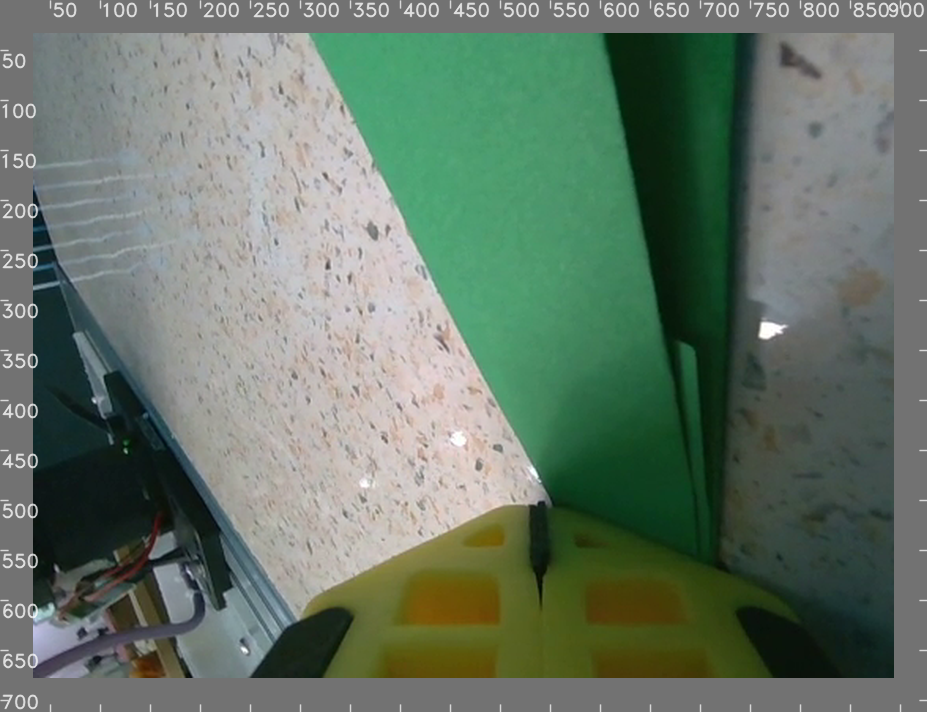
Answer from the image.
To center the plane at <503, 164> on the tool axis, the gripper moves 0.2in to the left and 2.3in up.
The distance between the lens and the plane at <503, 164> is 2.5in.
